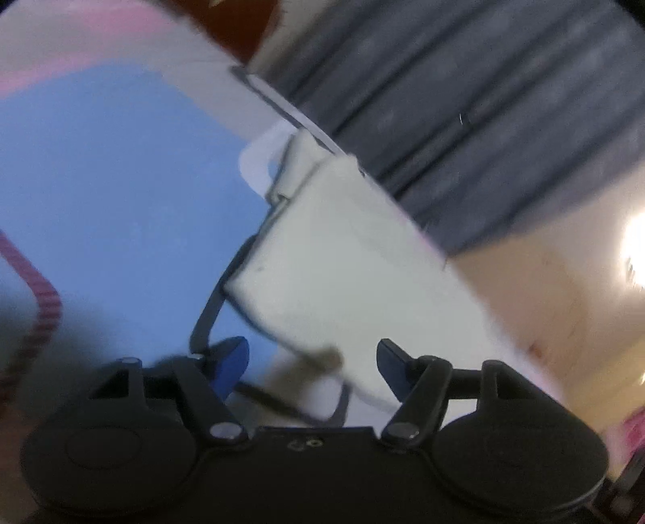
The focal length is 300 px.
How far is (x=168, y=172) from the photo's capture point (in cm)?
14.6

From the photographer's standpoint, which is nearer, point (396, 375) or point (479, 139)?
point (396, 375)

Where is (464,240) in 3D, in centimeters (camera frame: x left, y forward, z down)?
(-67.8, 125.1, -16.3)

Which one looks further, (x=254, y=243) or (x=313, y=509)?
(x=254, y=243)

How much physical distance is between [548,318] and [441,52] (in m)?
1.664

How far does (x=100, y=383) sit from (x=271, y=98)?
33.6 cm

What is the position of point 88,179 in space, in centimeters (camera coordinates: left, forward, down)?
(10.9, 10.8, -4.6)

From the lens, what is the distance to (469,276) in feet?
4.791

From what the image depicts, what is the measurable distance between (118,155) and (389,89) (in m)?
1.162

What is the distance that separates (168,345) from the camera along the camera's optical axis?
0.104m

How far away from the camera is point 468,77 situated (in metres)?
0.904

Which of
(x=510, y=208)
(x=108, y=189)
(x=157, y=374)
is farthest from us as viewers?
(x=510, y=208)

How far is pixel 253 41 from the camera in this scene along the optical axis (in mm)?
956

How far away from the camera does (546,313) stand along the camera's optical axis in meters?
1.489

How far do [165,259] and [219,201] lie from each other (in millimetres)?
58

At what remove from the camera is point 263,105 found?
0.280 meters

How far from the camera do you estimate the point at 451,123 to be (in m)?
1.051

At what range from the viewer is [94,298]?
0.090 m

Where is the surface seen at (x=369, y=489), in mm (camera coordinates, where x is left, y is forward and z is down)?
(-10, 45, 40)

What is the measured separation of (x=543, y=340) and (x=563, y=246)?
753mm

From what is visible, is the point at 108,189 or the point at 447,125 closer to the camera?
the point at 108,189

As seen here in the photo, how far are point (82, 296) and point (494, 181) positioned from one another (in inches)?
54.40

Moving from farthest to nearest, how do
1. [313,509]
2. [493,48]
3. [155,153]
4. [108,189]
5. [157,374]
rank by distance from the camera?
1. [493,48]
2. [155,153]
3. [108,189]
4. [157,374]
5. [313,509]
